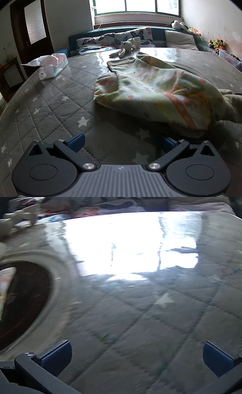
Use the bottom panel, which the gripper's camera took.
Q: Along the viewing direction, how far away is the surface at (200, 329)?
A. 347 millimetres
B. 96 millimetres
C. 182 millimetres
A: C. 182 millimetres
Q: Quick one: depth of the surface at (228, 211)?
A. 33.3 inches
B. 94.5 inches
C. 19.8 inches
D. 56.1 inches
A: D. 56.1 inches
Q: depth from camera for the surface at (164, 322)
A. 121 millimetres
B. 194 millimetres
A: B. 194 millimetres
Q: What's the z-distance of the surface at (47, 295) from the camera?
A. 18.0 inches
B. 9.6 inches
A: B. 9.6 inches
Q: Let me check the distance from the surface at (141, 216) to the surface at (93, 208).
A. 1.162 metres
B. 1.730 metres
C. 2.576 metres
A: A. 1.162 metres
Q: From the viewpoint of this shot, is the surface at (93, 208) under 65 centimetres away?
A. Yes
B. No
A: B. No
